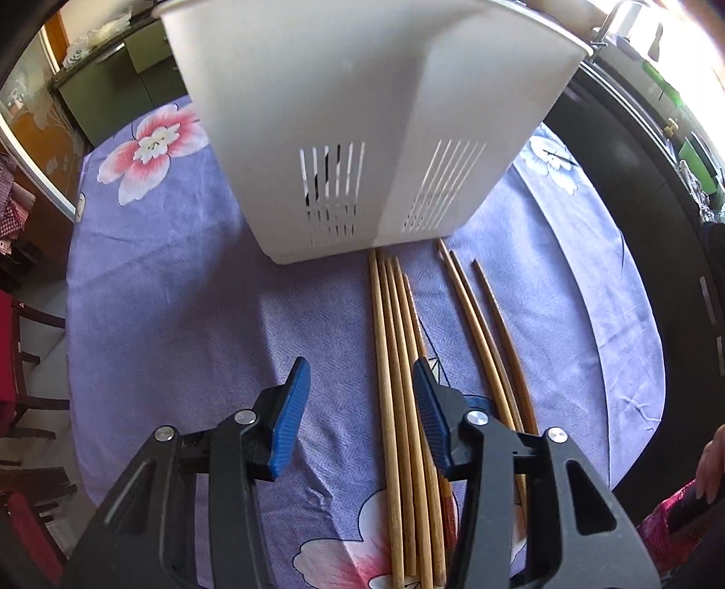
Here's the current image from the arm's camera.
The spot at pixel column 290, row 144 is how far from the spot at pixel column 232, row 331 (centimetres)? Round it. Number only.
12
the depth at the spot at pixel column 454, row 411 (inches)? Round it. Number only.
3
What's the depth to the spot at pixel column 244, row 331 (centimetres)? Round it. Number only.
16
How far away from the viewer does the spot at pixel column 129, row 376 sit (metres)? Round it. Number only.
0.14
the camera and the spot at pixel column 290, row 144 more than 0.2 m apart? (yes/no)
No.
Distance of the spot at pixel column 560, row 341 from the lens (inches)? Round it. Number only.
7
